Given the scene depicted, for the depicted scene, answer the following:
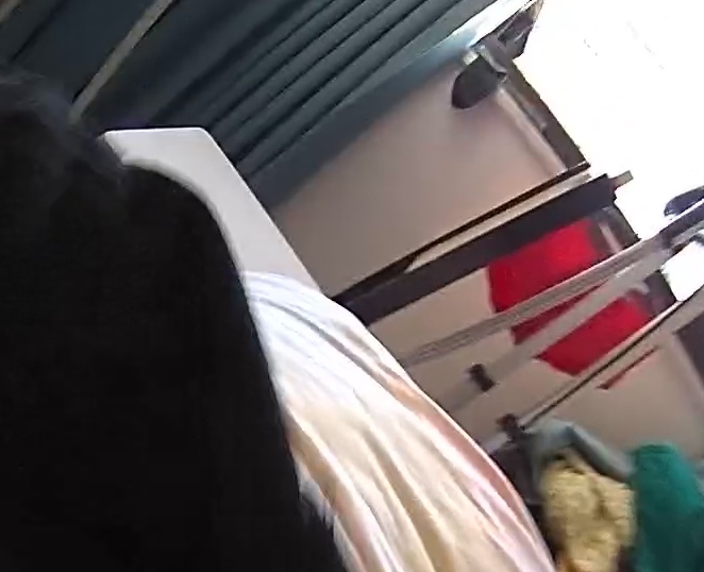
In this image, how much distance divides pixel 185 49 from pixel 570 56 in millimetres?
892

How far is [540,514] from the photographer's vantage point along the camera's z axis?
145.9cm

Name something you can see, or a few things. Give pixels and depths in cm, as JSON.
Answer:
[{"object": "metal rack", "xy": [607, 293], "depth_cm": 124.0}, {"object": "pale pink bed cover", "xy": [405, 474], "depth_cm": 53.8}]

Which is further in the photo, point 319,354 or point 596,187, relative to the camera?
point 596,187

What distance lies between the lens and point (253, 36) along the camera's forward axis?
172.3 centimetres

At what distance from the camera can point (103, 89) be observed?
1746mm

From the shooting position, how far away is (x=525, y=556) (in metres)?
0.627

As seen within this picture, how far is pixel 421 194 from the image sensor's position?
1762 mm

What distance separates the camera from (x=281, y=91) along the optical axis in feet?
5.629

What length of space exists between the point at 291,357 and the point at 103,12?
4.754 ft

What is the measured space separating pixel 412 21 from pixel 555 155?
0.411m

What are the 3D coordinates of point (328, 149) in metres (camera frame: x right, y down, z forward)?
(-0.048, -0.300, 1.737)

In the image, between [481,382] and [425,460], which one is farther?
[481,382]

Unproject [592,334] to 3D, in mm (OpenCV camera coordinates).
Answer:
(425, 75, 1363)

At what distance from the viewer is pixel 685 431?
1715 millimetres

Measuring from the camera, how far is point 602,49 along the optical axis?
1790 mm

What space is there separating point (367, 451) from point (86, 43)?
1511 millimetres
